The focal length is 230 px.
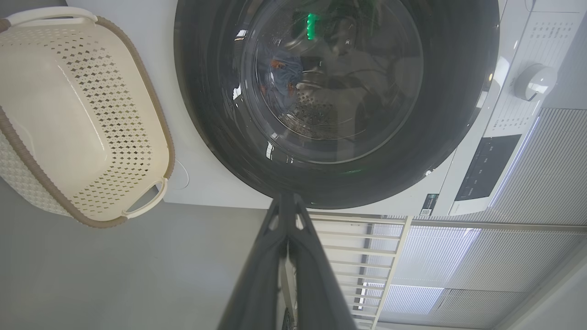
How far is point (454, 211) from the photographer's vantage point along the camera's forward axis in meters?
0.457

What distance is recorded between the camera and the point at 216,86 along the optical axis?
14.41 inches

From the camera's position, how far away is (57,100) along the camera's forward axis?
1.196 ft

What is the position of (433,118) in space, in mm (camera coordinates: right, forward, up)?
(220, 343, 66)

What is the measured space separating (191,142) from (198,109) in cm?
11.1

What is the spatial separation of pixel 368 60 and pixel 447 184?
0.275 meters

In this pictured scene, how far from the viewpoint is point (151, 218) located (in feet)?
1.862

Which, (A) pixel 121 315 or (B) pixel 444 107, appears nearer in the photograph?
(B) pixel 444 107

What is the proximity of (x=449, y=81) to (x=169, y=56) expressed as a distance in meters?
0.445

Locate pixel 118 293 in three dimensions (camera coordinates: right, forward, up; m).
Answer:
(-0.371, 0.461, -0.282)

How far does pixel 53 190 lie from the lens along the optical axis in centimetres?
25.2

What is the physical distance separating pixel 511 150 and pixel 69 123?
786 mm

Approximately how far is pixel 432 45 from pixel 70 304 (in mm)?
718

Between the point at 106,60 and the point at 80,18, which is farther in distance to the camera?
the point at 106,60

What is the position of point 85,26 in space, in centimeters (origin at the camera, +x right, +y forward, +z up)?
(-29.4, 30.0, 19.2)

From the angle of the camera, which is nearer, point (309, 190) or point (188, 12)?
point (188, 12)

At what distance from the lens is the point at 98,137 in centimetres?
43.7

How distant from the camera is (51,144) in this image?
0.354 m

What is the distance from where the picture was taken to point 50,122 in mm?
353

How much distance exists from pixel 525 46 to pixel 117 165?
2.337ft

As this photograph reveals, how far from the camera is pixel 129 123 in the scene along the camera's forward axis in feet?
1.417
